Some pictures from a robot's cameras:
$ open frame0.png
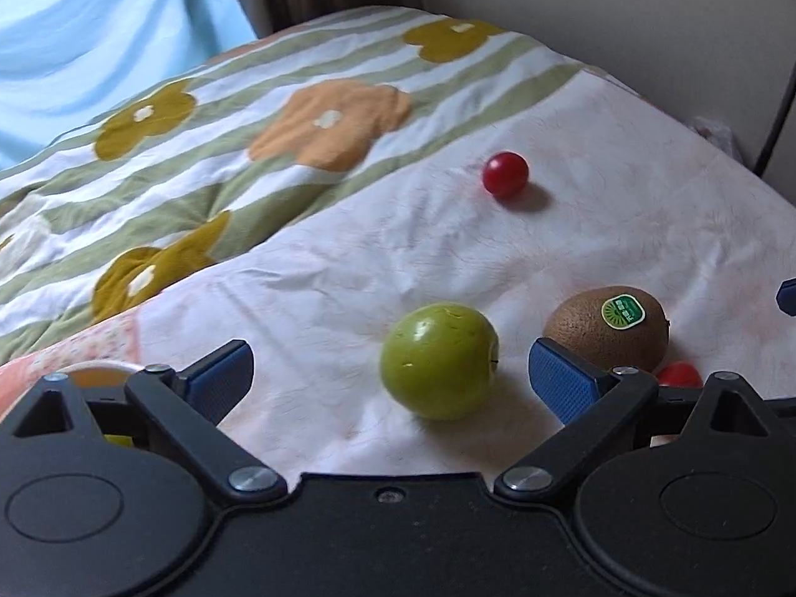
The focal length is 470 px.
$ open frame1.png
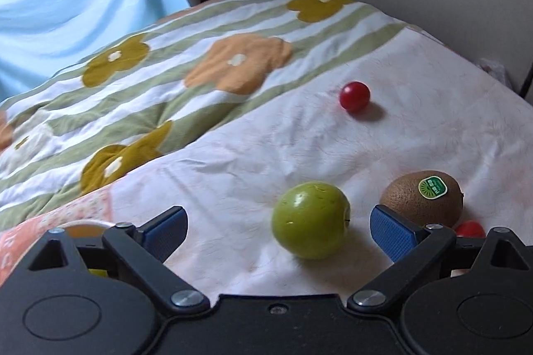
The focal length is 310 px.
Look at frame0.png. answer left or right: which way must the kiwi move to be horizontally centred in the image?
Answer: left
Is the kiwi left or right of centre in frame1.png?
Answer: right
